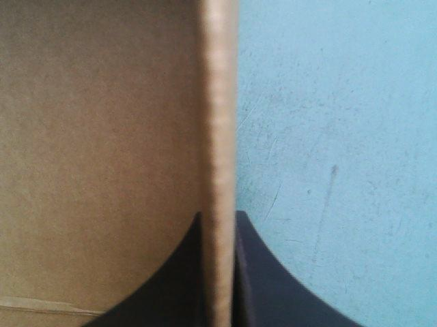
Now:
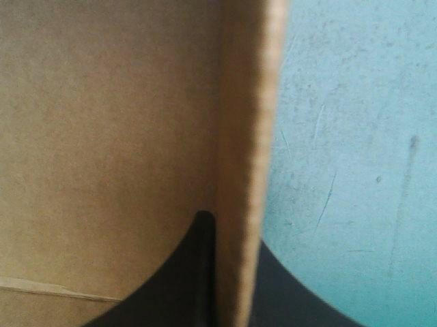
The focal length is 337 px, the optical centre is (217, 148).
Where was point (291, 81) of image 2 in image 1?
[255, 121]
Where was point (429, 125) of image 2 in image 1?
[346, 159]
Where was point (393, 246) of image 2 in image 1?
[317, 240]
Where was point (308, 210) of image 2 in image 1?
[260, 208]
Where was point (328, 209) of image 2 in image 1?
[273, 209]
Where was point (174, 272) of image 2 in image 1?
on the gripper
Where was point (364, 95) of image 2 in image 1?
[303, 135]
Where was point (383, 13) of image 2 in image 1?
[318, 86]
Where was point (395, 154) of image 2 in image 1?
[321, 175]
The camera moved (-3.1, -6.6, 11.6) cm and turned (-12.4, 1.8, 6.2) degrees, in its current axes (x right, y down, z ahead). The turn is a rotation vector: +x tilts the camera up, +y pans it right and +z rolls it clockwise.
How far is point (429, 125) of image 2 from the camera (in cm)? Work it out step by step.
Same point in image 1: (346, 159)
Lens distortion: small
Corrected for the turn = (346, 159) rotated by (12.4, -1.8, -6.2) degrees = (333, 72)
Shift in x = 333 - 429 = -96 px
Pixels from centre = 333 - 217 = 116 px
Depth = (focal length * move right - pixels from centre * move ahead) / shift = (337 * (-3.1) - 116 * 11.6) / (-96) = (-1044.7 - 1345.6) / (-96) = -2390.3 / (-96) = 24.9 cm
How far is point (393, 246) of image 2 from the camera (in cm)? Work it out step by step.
Same point in image 1: (317, 240)
Lens distortion: small
Corrected for the turn = (317, 240) rotated by (12.4, -1.8, -6.2) degrees = (308, 154)
Shift in y = 154 - 246 = -92 px
Pixels from centre = 154 - 148 = 6 px
Depth = (focal length * move down - pixels from centre * move ahead) / shift = (337 * (-6.6) - 6 * 11.6) / (-92) = (-2224.2 - 69.6) / (-92) = -2293.8 / (-92) = 24.9 cm
